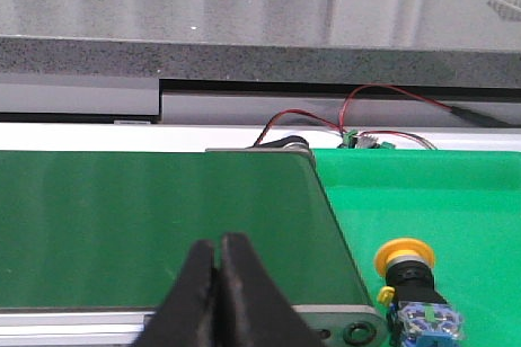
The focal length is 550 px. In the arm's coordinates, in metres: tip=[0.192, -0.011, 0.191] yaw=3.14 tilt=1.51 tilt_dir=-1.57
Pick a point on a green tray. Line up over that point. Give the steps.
Green tray: at (500, 233)
Where the gripper would land: below the picture
Gap right in the picture ≈ 0.214 m
Gap up in the picture ≈ 0.269 m
Picture right, in the arm's axes = (cos(yaw), sin(yaw)) = (cos(3.14), sin(3.14)) = (-1.000, 0.002)
Picture up, in the arm's axes = (-sin(yaw), cos(yaw)) = (-0.002, -1.000)
Move = gap right · picture right + gap up · picture up = 0.214 · (-1.000, 0.002) + 0.269 · (-0.002, -1.000) = (-0.215, -0.269) m
New position = tip + move = (0.192, -0.011) + (-0.215, -0.269) = (-0.023, -0.280) m
Distance to move = √((-0.215)² + (-0.269)²) = 0.344 m
Lined up to begin with (within 0.02 m)? 0.344 ≥ 0.02, so no
